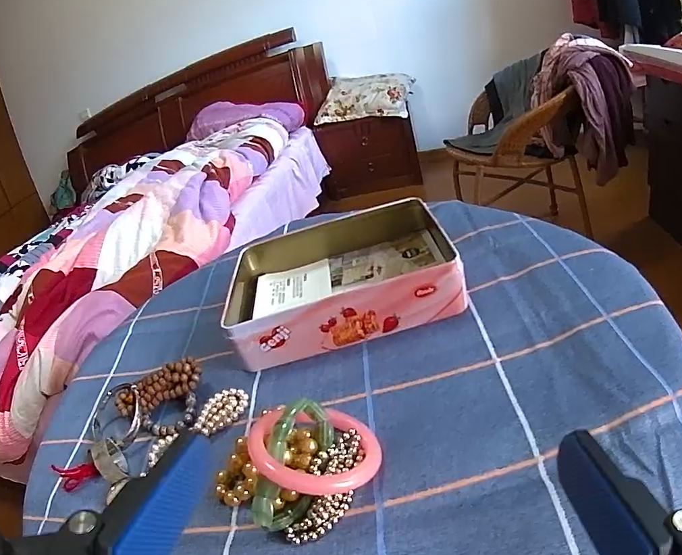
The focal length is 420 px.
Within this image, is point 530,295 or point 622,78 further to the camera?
point 622,78

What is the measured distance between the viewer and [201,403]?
1.036 ft

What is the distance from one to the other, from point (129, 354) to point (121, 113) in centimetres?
272.4

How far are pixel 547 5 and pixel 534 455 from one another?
2.69 meters

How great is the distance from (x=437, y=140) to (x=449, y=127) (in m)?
0.11

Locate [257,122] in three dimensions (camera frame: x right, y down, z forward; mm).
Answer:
(-415, -760, 1902)

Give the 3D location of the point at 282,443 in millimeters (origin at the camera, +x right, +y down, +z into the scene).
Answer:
(-33, 89, 212)

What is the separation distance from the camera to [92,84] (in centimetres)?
242.7

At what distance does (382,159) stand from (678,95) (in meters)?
1.54

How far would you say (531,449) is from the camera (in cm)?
19.4

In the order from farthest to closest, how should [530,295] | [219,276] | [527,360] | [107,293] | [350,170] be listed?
[350,170], [107,293], [219,276], [530,295], [527,360]

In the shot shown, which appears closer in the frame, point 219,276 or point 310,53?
point 219,276

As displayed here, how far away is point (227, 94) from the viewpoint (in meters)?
2.26

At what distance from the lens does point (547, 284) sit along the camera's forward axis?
308mm

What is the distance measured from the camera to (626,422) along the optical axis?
17.8 centimetres

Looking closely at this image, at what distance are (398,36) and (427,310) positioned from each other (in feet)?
7.77

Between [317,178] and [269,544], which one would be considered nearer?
[269,544]

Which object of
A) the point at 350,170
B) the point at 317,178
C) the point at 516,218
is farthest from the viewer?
the point at 350,170

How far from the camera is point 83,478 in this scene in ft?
0.85

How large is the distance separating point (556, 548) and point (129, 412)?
1.047 feet

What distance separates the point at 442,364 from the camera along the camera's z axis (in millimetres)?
279

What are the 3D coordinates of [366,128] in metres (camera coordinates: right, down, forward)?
(0.126, -0.804, 2.126)

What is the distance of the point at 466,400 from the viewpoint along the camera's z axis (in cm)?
24.3
